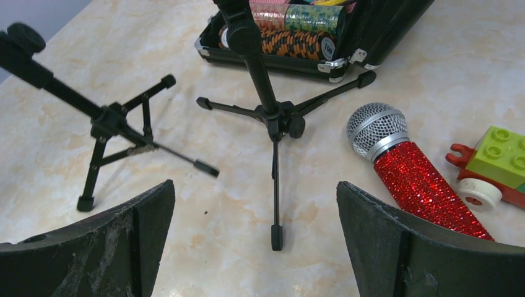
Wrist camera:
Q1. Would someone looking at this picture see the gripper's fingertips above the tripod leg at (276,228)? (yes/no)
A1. yes

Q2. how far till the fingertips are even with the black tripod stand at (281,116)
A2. about 11.3 centimetres

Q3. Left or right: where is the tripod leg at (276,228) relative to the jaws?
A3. right

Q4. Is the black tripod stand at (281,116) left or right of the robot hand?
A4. right

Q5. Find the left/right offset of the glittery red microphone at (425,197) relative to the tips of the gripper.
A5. 12.2 centimetres right

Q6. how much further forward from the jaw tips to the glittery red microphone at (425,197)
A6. about 1.7 centimetres

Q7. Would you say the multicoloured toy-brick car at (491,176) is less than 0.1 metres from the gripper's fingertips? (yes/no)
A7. no

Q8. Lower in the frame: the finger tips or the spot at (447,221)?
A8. the spot at (447,221)

